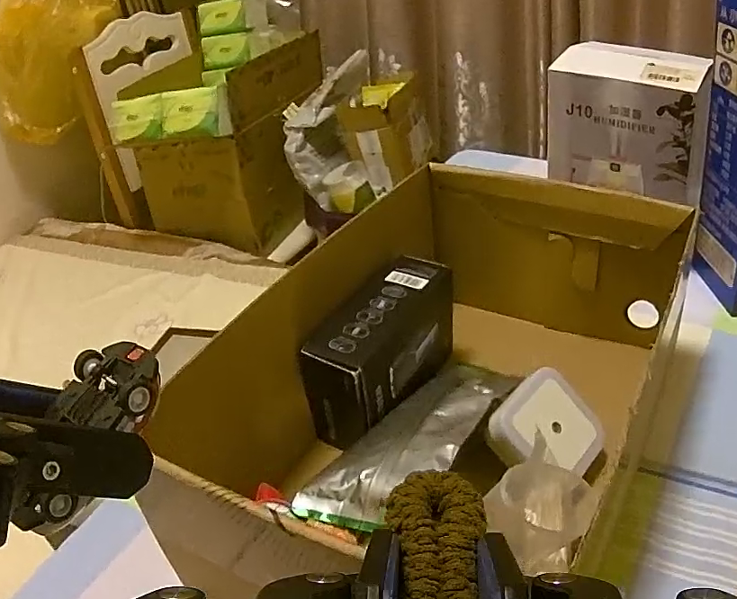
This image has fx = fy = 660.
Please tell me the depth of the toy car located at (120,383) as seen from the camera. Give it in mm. I'd say 193 millimeters.
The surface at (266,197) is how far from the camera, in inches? Roughly 53.8 inches.
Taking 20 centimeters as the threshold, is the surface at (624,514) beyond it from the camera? Yes
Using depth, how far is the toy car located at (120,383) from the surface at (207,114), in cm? I'd say 109.0 centimeters.
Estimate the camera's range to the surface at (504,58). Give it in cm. The surface at (504,58) sits about 167.8 centimeters away.
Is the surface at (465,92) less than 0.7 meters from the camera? No
